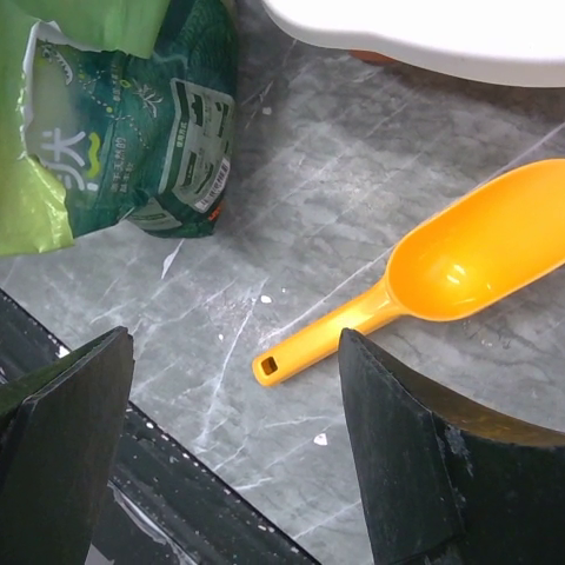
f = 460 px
Input: Looking at this photo's reflection in a mirror, which side of the picture is the orange-yellow scoop @ (531, 218) on, right or left?
Options: left | right
Output: left
Input: Scanning sideways across the image, starting from which edge, left or right, would the crinkly green plastic bag @ (97, 111) turn up later?
Options: left | right
Output: right
Input: Does the crinkly green plastic bag @ (97, 111) come before or after the image centre in a right-to-left scan?
Options: after | before
Output: after
Input: Which half, top or bottom, does the orange-yellow scoop @ (531, 218) occupy after the frame is given a three-quarter turn anticlockwise?
Options: bottom | top
Output: bottom
